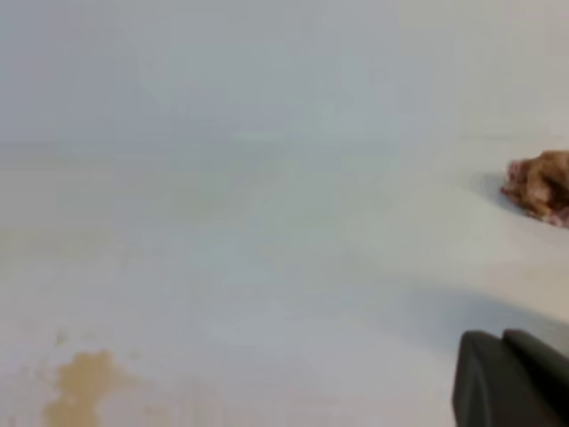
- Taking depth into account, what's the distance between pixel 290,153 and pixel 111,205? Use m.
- around 0.205 meters
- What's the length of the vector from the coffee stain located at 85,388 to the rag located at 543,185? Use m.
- around 0.441 meters
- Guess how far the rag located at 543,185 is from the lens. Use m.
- around 0.523 meters
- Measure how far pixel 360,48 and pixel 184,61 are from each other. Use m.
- around 0.185 meters
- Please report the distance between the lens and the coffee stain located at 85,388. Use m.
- around 0.324 meters
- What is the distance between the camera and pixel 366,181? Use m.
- around 0.557 meters
